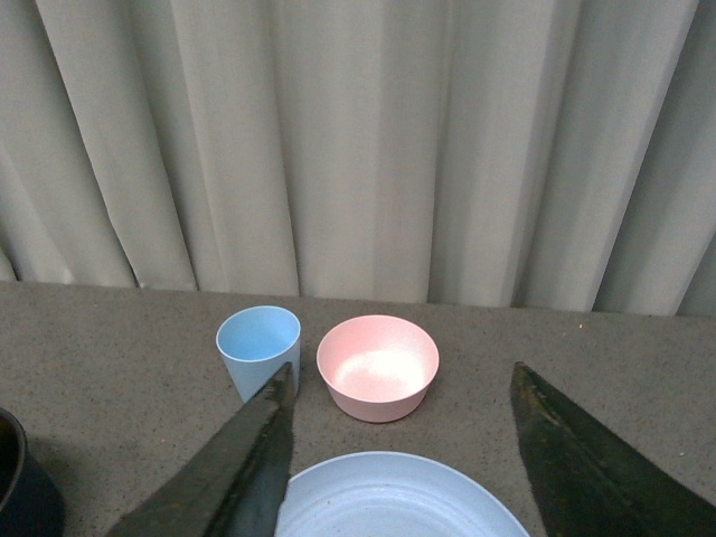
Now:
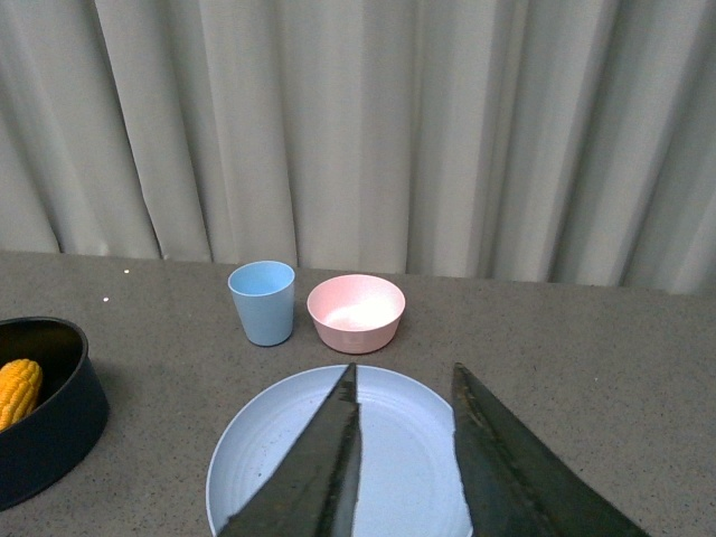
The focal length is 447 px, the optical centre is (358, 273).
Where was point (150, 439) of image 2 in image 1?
out of view
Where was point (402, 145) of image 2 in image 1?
[427, 154]
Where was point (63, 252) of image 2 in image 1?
[19, 279]
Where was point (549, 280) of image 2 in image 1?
[595, 307]
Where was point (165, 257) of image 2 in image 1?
[141, 286]
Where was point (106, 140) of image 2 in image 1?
[59, 150]
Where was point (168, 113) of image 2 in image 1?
[134, 117]
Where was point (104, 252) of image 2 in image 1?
[68, 279]
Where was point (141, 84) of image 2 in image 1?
[96, 81]
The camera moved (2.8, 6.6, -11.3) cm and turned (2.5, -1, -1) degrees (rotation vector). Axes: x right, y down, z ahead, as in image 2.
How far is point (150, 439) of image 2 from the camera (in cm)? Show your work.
In image 1: out of view, so can't triangulate
Depth by eye ≈ 43.2 cm
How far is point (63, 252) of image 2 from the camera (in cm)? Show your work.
In image 1: (19, 279)
Lens distortion: small
Without the rotation = (19, 279) rotated by (-2.5, 1, 1) degrees = (30, 293)
Disparity in y = 293 − 252 = 41 px
Pixels from centre = 293 − 273 = 20 px
Depth = (focal length × move down − pixels from centre × move ahead) / disparity = (447 × 6.6 − 20 × (-11.3)) / 41 = (2950.2 − (-226)) / 41 = 3176.2 / 41 = 77.5 cm
